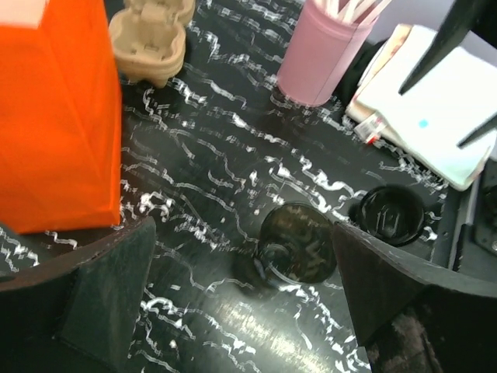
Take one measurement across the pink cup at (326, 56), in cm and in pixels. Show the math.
True span ≈ 9.7 cm
Edge pixels: (290, 43), (348, 65)
Span in pixels = √((348 − 290)² + (65 − 43)²) = 62 px
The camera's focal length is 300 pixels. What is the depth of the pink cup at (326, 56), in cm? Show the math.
Distance from the camera = focal length × true span / span in pixels = 300 × 9.7 / 62 = 46.9 cm
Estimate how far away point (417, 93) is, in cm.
55.2
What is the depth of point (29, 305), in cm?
6.2
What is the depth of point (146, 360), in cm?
31.4
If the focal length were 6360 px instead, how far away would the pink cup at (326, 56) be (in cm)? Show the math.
Distance from the camera = focal length × true span / span in pixels = 6360 × 9.7 / 62 = 995.0 cm
